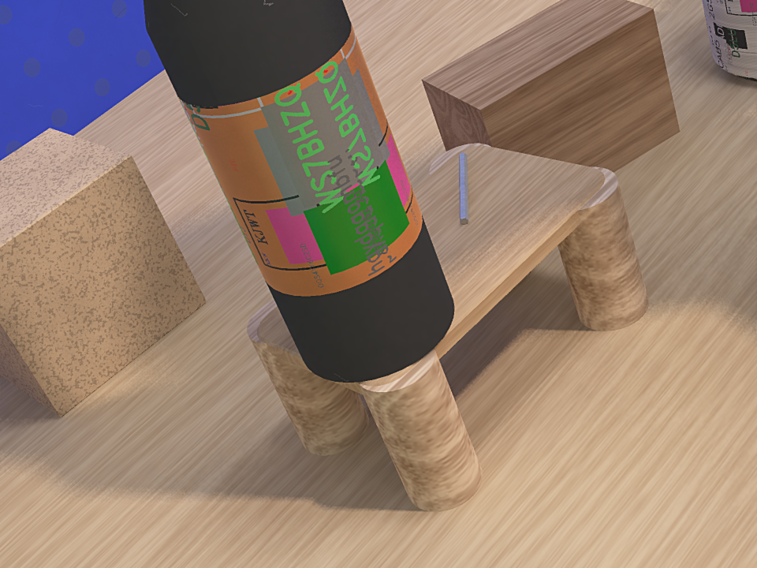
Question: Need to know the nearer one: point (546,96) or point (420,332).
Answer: point (420,332)

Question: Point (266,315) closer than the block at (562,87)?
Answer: Yes

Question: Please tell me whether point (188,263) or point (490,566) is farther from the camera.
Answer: point (188,263)

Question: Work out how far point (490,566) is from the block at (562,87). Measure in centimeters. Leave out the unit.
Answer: 23.8

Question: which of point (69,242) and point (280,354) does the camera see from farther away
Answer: point (69,242)

